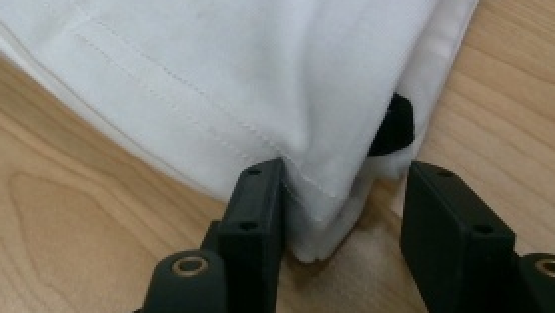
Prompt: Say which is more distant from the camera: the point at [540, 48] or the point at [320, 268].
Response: The more distant is the point at [540, 48].

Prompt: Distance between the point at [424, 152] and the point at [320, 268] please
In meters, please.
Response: Estimated: 0.044 m.

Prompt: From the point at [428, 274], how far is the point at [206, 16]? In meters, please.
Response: I get 0.085 m.

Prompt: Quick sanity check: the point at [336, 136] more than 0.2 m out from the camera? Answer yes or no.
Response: No

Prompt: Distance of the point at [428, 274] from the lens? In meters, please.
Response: It's roughly 0.080 m from the lens.

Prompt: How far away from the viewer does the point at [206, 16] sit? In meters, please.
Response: Around 0.119 m.

